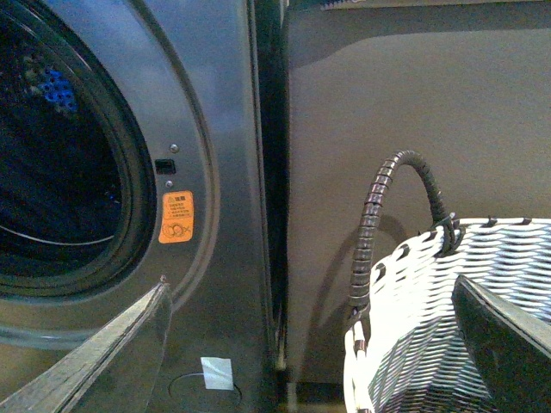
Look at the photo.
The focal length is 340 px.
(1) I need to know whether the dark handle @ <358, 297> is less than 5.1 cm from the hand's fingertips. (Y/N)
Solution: N
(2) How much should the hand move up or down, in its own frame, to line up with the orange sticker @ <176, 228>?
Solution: 12.4 cm down
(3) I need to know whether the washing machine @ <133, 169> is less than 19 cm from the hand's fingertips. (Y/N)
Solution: N
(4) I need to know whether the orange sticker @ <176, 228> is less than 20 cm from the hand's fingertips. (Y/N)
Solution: N
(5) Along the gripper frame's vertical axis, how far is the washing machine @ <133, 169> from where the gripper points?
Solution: 6.1 cm down
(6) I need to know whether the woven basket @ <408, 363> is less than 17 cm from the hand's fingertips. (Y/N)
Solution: N
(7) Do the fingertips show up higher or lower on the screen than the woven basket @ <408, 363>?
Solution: higher
